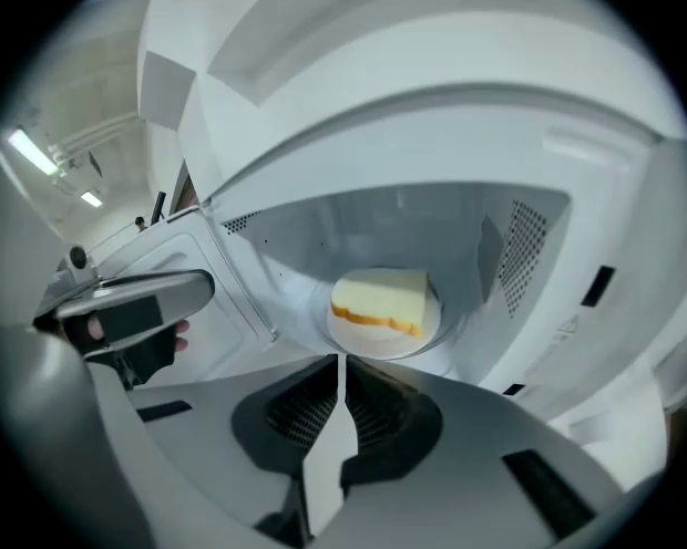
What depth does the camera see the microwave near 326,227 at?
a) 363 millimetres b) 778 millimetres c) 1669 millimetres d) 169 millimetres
a
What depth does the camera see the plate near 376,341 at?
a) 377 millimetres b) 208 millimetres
b
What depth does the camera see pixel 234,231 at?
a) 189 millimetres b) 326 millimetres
a
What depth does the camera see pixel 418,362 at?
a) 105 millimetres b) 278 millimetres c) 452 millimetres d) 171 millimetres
d
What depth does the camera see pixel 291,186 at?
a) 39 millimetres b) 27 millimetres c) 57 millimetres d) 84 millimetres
d
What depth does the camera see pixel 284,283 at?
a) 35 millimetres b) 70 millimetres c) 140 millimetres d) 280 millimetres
d
